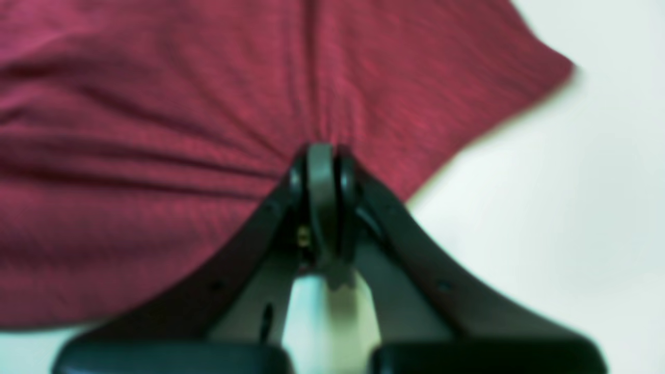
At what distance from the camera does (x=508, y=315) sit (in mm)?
50

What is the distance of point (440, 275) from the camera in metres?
0.06

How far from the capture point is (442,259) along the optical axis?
6.5 centimetres

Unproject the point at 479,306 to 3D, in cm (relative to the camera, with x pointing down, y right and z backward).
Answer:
(2.2, 2.7, -5.2)

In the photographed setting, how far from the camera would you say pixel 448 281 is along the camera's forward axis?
0.06m

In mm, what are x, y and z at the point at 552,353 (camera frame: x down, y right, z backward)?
(22, 29, -38)

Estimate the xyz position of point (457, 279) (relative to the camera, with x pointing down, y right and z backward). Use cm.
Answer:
(1.9, 2.6, -5.9)

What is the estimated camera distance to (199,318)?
0.05 meters

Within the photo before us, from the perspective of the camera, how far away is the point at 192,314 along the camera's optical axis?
0.05m

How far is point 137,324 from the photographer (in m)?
0.05

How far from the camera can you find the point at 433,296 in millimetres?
55

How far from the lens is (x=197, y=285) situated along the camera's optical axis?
57 mm
